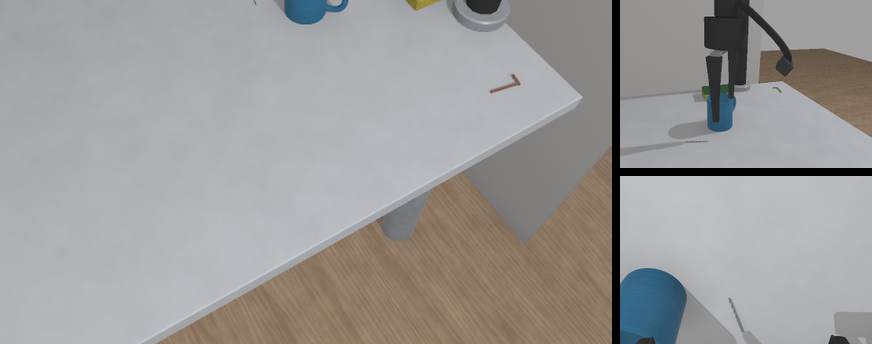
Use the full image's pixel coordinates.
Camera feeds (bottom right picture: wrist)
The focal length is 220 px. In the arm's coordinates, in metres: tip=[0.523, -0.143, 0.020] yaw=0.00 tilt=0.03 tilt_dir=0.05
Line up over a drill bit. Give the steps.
Drill bit: pixel (736, 316)
Where the gripper would land: (739, 263)
Gap right in the picture: about -0.004 m
Gap up in the picture: about -0.067 m
Picture right, in the arm's axes = (cos(yaw), sin(yaw)) = (cos(0.00), sin(0.00)) = (1.000, 0.000)
Picture up, in the arm's axes = (-sin(yaw), cos(yaw)) = (0.000, 1.000)
Move = gap right * picture right + gap up * picture up = -0.004 * (1.000, 0.000) + (-0.067) * (0.000, 1.000) = (-0.004, -0.067) m
Goal = tip + move = (0.523, -0.143) + (-0.004, -0.067) = (0.519, -0.210) m
Length of the move = sqrt((-0.004)^2 + (-0.067)^2) = 0.067 m
Already lined up (within 0.02 m)? 0.067 >= 0.02, so no
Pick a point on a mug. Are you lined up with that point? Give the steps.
Mug: pixel (636, 312)
Where the gripper would land: (739, 263)
Gap right in the picture: about -0.078 m
Gap up in the picture: about -0.004 m
Picture right, in the arm's axes = (cos(yaw), sin(yaw)) = (cos(0.00), sin(0.00)) = (1.000, 0.000)
Picture up, in the arm's axes = (-sin(yaw), cos(yaw)) = (0.000, 1.000)
Move = gap right * picture right + gap up * picture up = -0.078 * (1.000, 0.000) + (-0.004) * (0.000, 1.000) = (-0.078, -0.004) m
Goal = tip + move = (0.523, -0.143) + (-0.078, -0.004) = (0.445, -0.147) m
Length of the move = sqrt((-0.078)^2 + (-0.004)^2) = 0.078 m
Lined up (within 0.02 m)? 0.078 >= 0.02, so no
